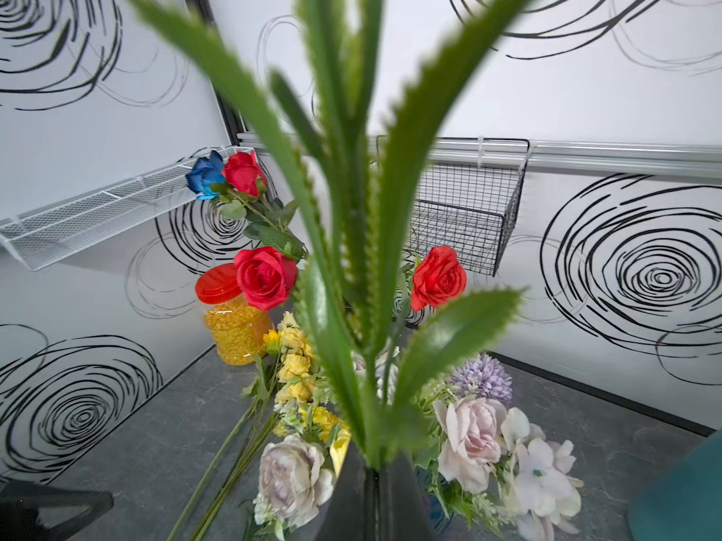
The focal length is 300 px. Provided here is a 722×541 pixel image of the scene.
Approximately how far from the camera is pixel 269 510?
0.769ft

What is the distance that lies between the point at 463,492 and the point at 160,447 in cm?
60.2

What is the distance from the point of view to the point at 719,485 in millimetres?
290

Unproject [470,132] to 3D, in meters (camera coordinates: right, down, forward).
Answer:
(0.183, -0.214, 0.495)

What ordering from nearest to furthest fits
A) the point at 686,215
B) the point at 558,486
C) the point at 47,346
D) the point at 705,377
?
the point at 558,486 → the point at 686,215 → the point at 705,377 → the point at 47,346

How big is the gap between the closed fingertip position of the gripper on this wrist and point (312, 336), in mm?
37

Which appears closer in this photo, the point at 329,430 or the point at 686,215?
the point at 329,430

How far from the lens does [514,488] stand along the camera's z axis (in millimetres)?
216

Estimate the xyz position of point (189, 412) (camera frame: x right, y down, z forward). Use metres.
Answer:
(-0.358, 0.278, 0.653)

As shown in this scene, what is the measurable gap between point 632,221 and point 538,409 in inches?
13.58

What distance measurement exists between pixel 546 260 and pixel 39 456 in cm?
102.3

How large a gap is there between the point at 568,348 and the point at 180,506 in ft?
2.47

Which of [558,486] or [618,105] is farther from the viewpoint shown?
[618,105]

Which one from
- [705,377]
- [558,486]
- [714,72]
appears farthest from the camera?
[705,377]

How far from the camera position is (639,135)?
0.38 meters

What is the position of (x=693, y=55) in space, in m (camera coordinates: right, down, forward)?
(0.380, -0.229, 0.326)

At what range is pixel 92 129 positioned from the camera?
0.57m

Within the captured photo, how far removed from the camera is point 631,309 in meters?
0.50

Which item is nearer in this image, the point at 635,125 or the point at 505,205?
the point at 635,125

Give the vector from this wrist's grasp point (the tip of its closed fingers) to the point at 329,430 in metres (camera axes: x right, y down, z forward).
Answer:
(-0.032, 0.078, 0.166)

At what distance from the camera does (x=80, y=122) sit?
55.9cm

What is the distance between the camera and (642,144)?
0.38m

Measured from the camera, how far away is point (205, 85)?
2.354 feet

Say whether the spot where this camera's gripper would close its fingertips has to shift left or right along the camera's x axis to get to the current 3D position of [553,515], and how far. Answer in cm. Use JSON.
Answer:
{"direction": "right", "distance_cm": 13.4}

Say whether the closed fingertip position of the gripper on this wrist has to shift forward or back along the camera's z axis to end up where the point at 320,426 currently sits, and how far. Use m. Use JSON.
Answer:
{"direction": "forward", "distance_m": 0.170}

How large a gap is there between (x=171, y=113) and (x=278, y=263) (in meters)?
0.59

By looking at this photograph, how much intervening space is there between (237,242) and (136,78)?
392 mm
